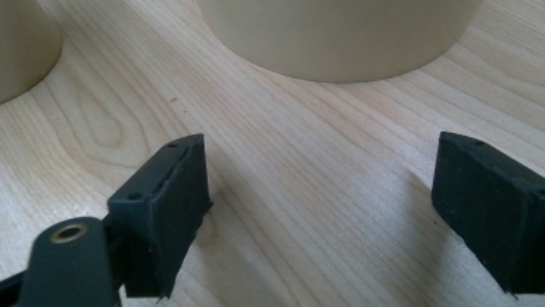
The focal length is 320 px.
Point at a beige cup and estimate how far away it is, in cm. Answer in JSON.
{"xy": [333, 16], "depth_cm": 9.9}
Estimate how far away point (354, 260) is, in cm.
9.5
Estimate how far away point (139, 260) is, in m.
0.06
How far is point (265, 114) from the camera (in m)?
0.12
